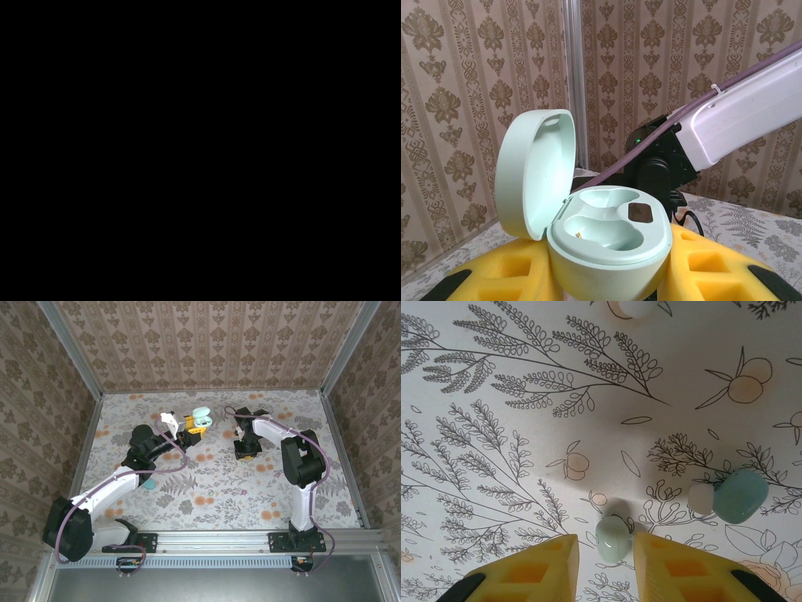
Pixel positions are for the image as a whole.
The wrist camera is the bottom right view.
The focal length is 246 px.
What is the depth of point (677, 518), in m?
0.108
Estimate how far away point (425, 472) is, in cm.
11.3
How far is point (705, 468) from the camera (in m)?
0.095
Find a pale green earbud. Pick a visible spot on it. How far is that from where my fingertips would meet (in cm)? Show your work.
Where the fingertips would meet: at (606, 544), depth ~ 9.3 cm
Pale green earbud: at (613, 542), depth ~ 10.4 cm
Ahead = object depth - fingertip depth = 10.4 - 9.3 = 1.1 cm
Right of the fingertips ~ 0.3 cm
Down from the fingertips ~ 0.3 cm
Total distance = sqrt(ahead**2 + right**2 + down**2) = sqrt(1.1**2 + 0.3**2 + 0.3**2) = 1.2 cm
